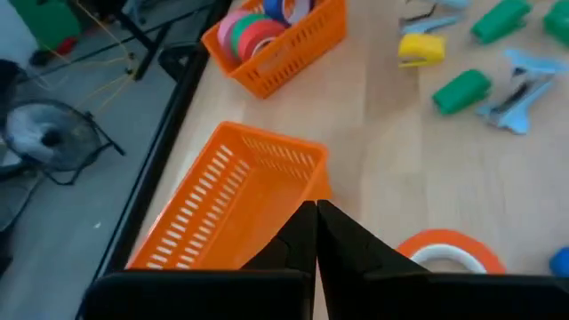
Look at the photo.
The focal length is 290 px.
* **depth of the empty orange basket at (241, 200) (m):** 0.274
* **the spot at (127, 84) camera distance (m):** 2.557
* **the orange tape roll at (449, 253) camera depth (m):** 0.169
